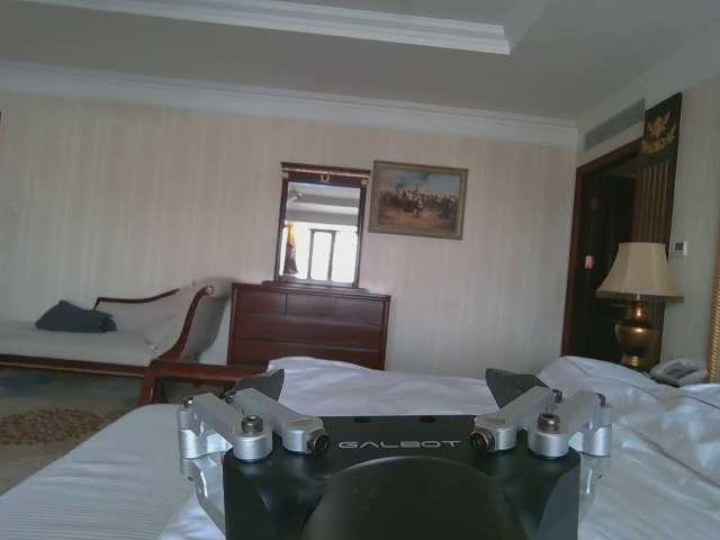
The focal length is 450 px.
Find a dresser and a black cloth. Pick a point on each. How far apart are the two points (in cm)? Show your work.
Dresser: pixel (278, 320), depth ≈ 323.8 cm
Black cloth: pixel (63, 317), depth ≈ 324.7 cm
Offset across the image ≈ 159.4 cm
Depth offset = 324.7 - 323.8 = 0.9 cm
Straight-line distance = √(offset across the image² + depth offset²) = √(159.4² + 0.9²) = 159.4 cm
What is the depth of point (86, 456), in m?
1.159
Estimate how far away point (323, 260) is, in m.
3.674
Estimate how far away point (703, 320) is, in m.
2.334
